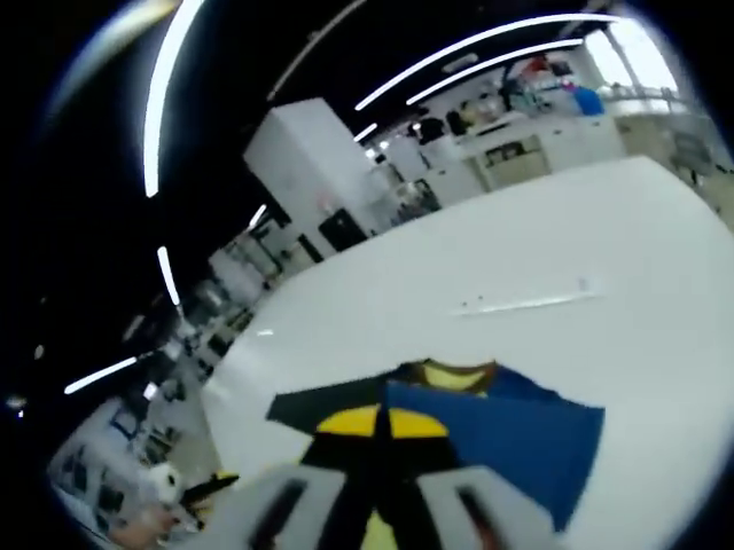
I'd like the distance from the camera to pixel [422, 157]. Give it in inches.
Approx. 79.3 in.
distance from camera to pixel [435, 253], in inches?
Approx. 27.4 in.
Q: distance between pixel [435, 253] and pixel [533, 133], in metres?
Approx. 1.834 m.
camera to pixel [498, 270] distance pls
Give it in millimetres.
Approx. 464 mm.
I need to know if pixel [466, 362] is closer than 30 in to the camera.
Yes.
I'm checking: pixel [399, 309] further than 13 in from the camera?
Yes.
